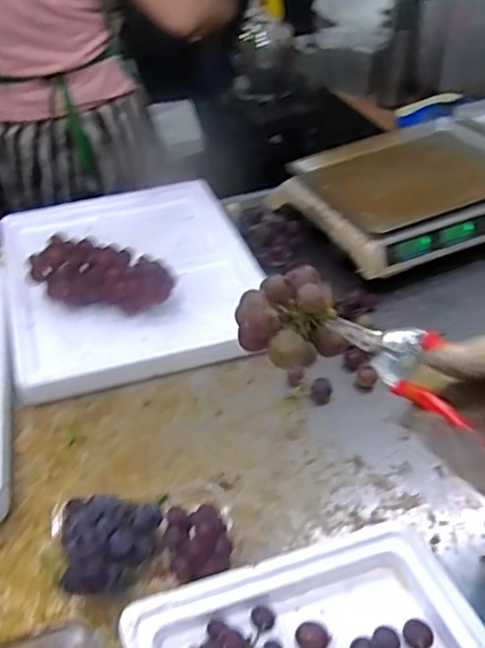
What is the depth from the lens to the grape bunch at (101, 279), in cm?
90.4
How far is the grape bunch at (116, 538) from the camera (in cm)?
60.6
